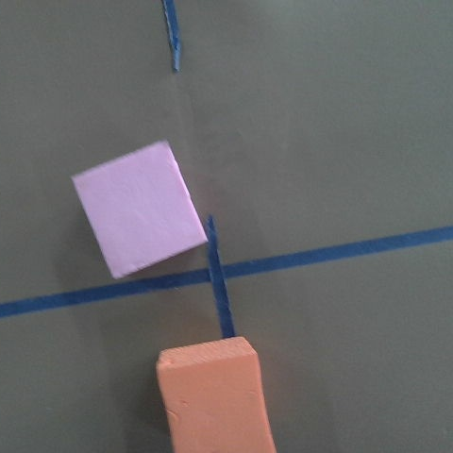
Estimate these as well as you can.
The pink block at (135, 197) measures sixty millimetres across.
